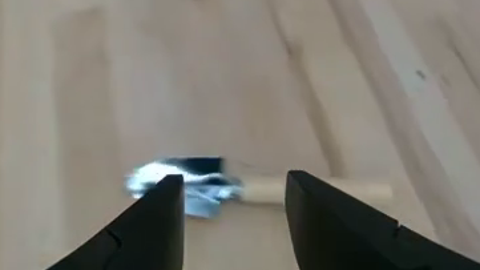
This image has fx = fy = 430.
pointing line of jaws within 5 cm of the pale wooden handle @ (262,188)
True or false?
Answer: False.
35 cm forward along the gripper axis — would that still leave it short of the pale wooden handle @ (262,188)? True or false?
Answer: False.
